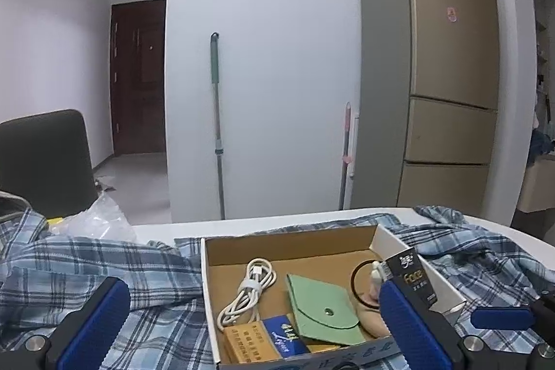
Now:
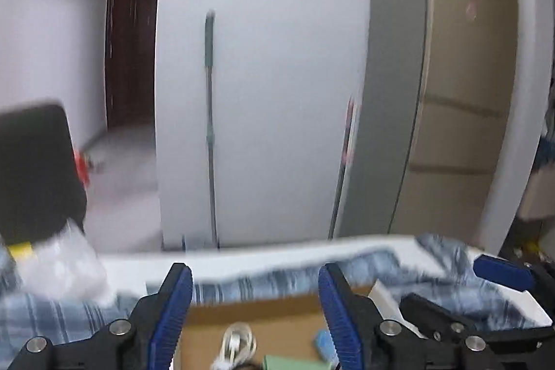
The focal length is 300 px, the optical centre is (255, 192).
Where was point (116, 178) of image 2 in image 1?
[125, 199]
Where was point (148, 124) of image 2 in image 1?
[154, 149]
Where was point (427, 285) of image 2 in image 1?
[425, 231]
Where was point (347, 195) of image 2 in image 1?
[351, 200]
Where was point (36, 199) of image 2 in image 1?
[55, 203]
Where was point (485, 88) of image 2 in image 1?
[471, 84]
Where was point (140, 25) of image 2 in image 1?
[143, 52]
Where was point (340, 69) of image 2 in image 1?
[337, 81]
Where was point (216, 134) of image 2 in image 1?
[224, 146]
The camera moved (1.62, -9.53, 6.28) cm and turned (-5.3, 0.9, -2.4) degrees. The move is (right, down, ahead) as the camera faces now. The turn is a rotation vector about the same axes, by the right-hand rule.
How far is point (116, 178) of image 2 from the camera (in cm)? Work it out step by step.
In image 1: (125, 199)
Lens distortion: too large to triangulate
Estimated depth: about 249.4 cm
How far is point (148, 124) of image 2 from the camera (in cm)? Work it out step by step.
In image 1: (154, 149)
Lens distortion: too large to triangulate
Estimated depth: about 379.7 cm
